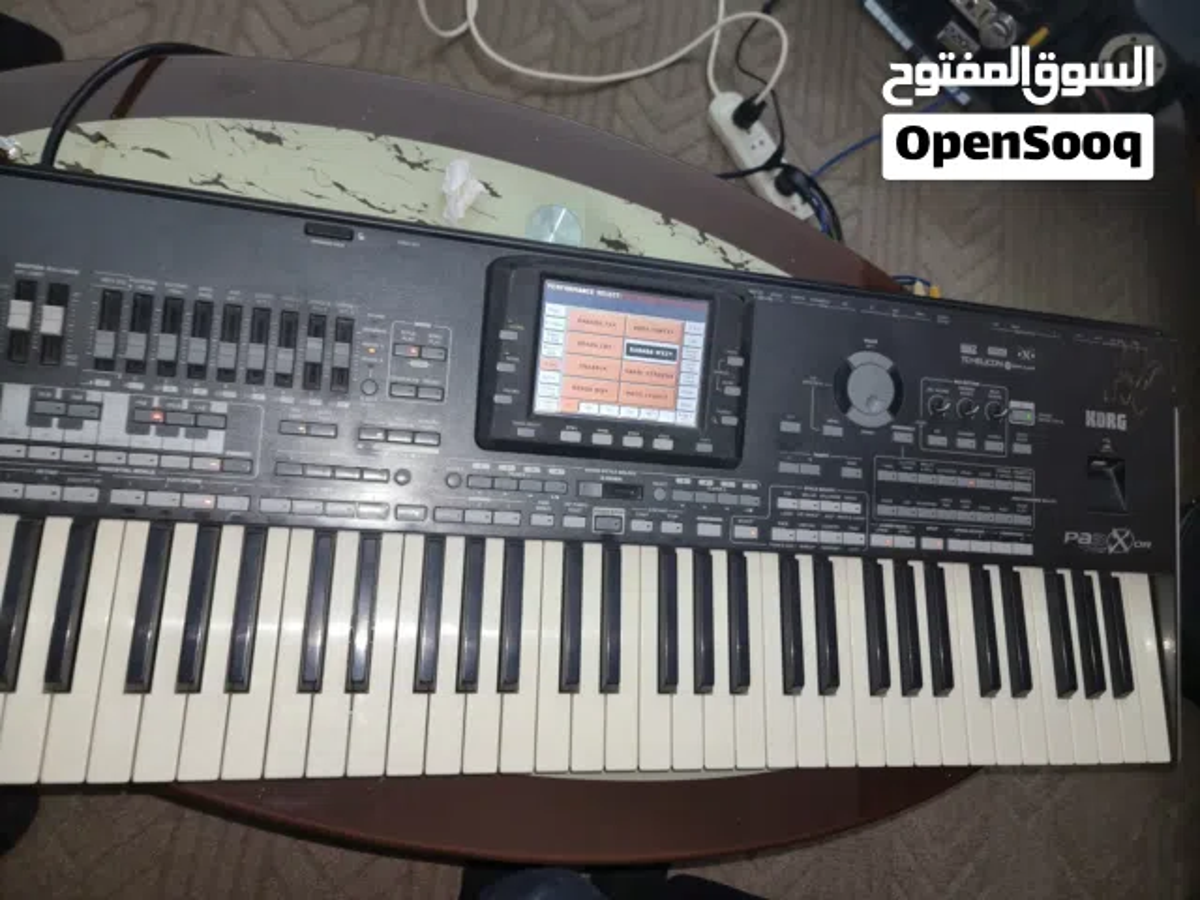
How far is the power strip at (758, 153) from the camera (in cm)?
128.4
